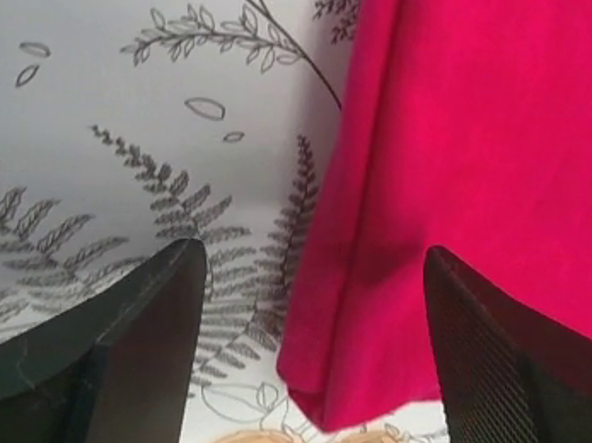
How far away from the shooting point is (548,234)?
15.9 centimetres

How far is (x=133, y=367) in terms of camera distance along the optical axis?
101mm

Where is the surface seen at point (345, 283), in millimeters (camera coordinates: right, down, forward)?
(11, 14, 152)

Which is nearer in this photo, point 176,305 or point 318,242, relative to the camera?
point 176,305

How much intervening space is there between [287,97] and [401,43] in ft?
0.099

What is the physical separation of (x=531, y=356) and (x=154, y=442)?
6.4 centimetres

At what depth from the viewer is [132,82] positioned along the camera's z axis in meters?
0.127

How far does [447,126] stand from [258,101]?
0.127 feet

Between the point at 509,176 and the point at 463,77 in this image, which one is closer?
the point at 463,77

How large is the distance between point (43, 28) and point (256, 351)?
0.334 ft

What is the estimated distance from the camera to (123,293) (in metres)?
0.111

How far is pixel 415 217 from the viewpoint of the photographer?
142mm

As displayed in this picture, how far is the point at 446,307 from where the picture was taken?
0.124 meters

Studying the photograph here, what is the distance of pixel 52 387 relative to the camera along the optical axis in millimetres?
73

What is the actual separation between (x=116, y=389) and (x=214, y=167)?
0.203 feet

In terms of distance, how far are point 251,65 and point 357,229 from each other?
0.135ft

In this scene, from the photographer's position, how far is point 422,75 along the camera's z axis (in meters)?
0.121

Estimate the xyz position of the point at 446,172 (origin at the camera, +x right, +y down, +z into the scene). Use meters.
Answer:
(0.031, -0.010, 0.137)

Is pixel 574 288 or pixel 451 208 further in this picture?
pixel 574 288

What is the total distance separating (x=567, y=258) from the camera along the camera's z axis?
165 millimetres

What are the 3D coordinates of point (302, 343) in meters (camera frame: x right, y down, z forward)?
(0.002, 0.029, 0.163)

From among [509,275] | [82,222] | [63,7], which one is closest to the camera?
[63,7]

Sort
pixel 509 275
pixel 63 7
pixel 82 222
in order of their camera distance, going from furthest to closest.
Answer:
pixel 509 275 > pixel 82 222 > pixel 63 7
